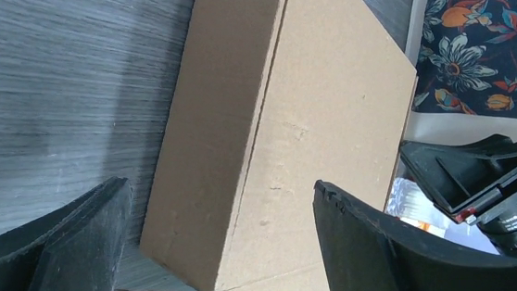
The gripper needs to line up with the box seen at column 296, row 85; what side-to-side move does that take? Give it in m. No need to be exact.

Around 0.04 metres right.

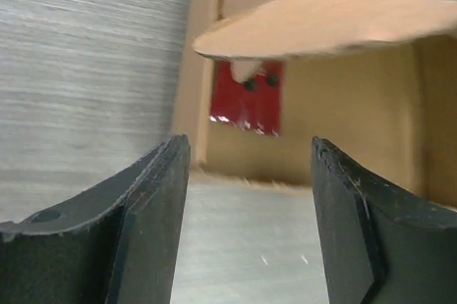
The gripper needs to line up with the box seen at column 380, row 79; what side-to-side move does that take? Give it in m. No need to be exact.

Around 0.12 metres right.

